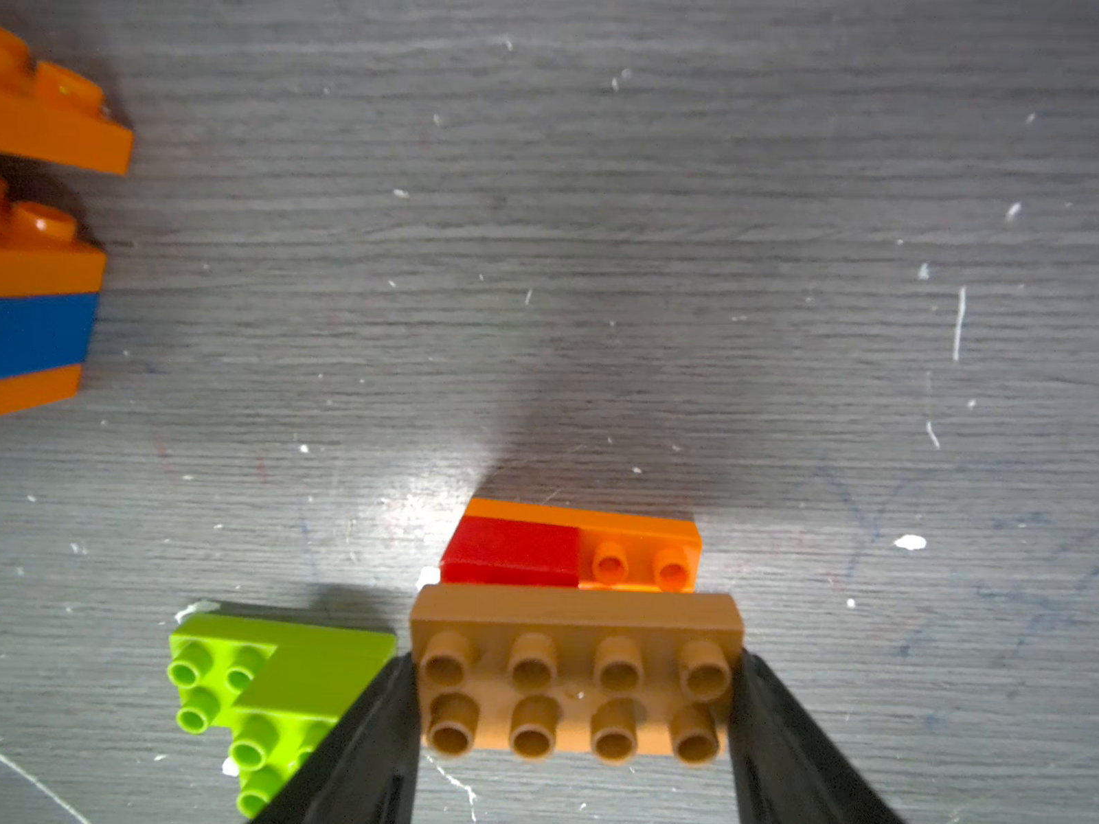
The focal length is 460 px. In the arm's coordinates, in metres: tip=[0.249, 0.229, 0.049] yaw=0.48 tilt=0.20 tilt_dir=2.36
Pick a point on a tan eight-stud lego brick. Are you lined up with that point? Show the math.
Tan eight-stud lego brick: pixel (575, 678)
Where the gripper would land: (591, 677)
Offset right in the image ≈ -0.003 m
Offset up in the image ≈ 0.006 m
Image right, in the arm's axes = (cos(yaw), sin(yaw)) = (cos(0.48), sin(0.48)) = (0.887, 0.462)
Image up, in the arm's axes = (-sin(yaw), cos(yaw)) = (-0.462, 0.887)
Move = offset right * image right + offset up * image up = -0.003 * (0.887, 0.462) + 0.006 * (-0.462, 0.887) = (-0.005, 0.004) m
Target = tip + move = (0.249, 0.229) + (-0.005, 0.004) = (0.244, 0.233) m
Distance to move = sqrt((-0.005)^2 + 0.004^2) = 0.006 m
Lined up (within 0.02 m)? 0.006 < 0.02, so yes
